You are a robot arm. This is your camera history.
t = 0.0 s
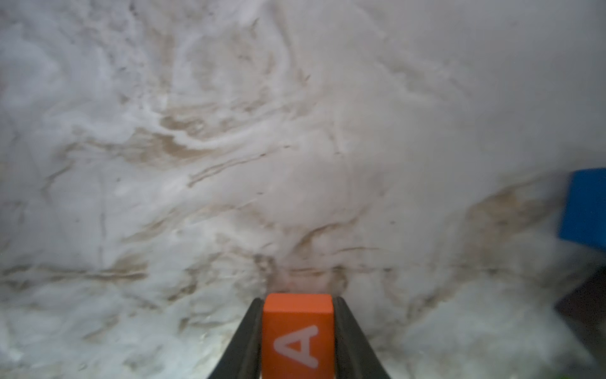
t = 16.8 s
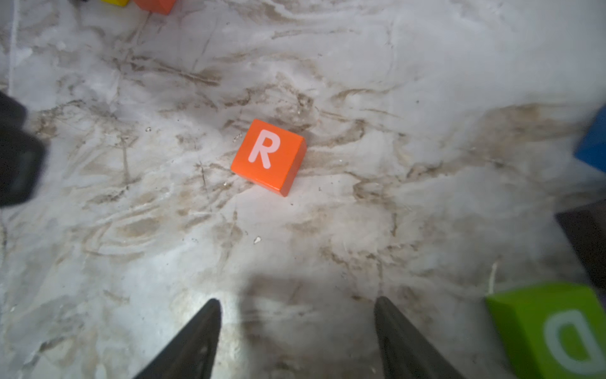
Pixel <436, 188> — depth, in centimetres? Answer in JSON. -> {"answer_cm": 10.8}
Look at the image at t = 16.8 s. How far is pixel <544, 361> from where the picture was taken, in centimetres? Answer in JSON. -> {"answer_cm": 7.6}
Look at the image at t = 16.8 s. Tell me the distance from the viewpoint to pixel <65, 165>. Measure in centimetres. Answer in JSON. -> {"answer_cm": 14.7}
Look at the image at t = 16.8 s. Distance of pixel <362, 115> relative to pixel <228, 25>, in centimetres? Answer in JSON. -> {"answer_cm": 11.6}
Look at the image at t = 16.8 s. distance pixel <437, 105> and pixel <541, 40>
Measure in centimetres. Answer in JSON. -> {"answer_cm": 6.5}
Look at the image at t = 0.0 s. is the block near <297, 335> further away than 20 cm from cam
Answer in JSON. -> {"answer": false}
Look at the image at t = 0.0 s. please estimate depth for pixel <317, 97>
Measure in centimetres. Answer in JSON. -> {"answer_cm": 10.5}
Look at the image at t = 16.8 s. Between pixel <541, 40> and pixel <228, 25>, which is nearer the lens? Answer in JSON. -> {"answer": "pixel <541, 40>"}
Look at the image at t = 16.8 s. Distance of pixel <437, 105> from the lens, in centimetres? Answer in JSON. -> {"answer_cm": 11.7}
